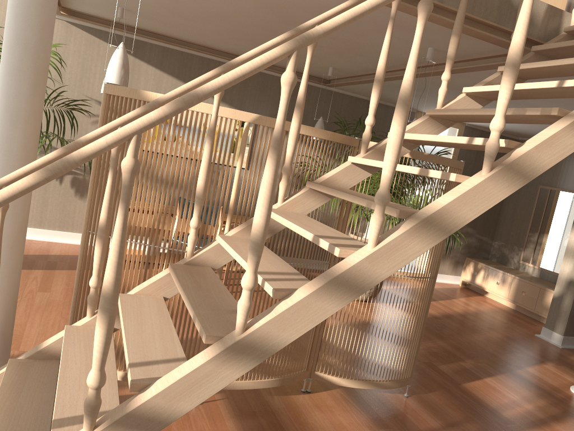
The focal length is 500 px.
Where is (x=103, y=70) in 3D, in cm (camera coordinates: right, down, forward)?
(-201, -158, 543)

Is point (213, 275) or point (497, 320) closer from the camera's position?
point (213, 275)

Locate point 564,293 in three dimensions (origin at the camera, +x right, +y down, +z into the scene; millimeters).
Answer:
(3058, 861, 5473)

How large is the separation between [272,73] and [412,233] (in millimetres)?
4729

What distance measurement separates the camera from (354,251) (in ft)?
5.80

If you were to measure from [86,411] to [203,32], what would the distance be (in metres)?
4.22

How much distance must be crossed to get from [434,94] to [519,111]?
3.35 metres

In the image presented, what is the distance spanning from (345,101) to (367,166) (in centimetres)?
403

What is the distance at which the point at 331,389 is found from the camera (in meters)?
3.32

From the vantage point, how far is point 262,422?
2.75 m

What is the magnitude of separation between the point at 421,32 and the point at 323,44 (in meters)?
2.93

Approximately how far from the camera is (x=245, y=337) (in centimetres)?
160

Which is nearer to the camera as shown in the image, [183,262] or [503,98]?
[503,98]

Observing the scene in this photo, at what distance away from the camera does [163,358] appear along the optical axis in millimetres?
1776

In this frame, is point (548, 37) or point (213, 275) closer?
point (213, 275)

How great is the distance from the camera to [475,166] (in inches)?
295

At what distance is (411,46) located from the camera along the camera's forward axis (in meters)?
3.90

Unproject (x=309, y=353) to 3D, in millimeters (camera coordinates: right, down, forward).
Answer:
(144, 874, 3144)

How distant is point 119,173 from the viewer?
259cm

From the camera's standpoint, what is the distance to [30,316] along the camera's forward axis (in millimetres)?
3502

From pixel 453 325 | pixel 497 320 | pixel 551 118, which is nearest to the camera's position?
pixel 551 118

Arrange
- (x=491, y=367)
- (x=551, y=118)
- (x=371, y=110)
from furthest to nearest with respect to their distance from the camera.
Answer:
1. (x=491, y=367)
2. (x=371, y=110)
3. (x=551, y=118)

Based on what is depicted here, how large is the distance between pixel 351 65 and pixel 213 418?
147 inches
